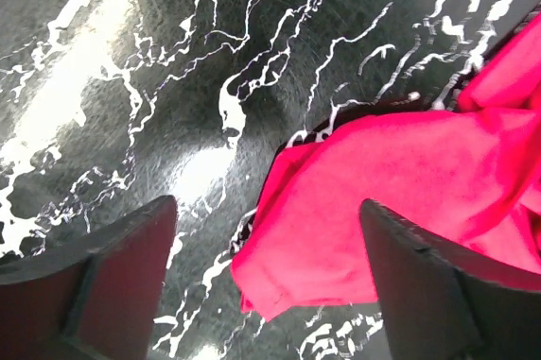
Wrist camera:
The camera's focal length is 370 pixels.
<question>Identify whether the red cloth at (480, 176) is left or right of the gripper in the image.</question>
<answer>right</answer>
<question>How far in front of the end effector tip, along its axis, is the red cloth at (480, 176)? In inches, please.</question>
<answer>2.5</answer>
